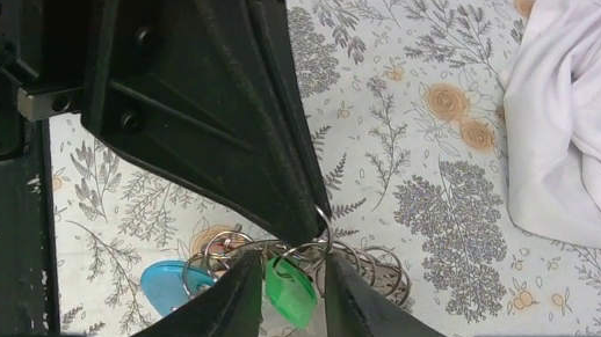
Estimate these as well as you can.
Which side of the frame should the arm head for if it wants to touch the white cloth @ (583,80): left or right? Format: JSON
=> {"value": "right"}
If the image is split into two equal columns numbered 0 and 1 from the left, which holds the white cloth @ (583,80), column 1 or column 0? Format: JSON
=> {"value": "column 1"}
